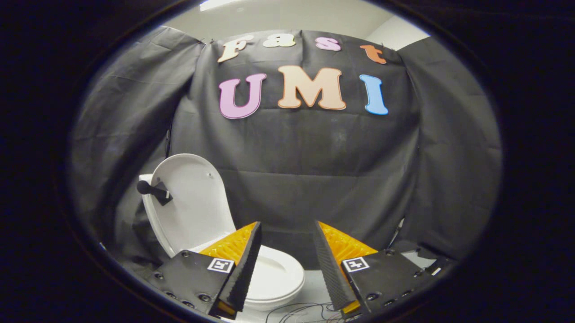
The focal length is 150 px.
depth of the surface at (203,215) = 46 centimetres
the surface at (210,185)-to-surface at (229,176) depth gap = 20 centimetres
estimated depth of the surface at (226,85) = 67 centimetres
the surface at (362,153) range from camera = 67 centimetres
measured depth of the surface at (294,176) = 70 centimetres
estimated depth of the surface at (246,217) = 73 centimetres
the surface at (294,176) to the surface at (226,85) straight line = 71 centimetres
the surface at (362,153) → the surface at (203,215) length = 78 centimetres
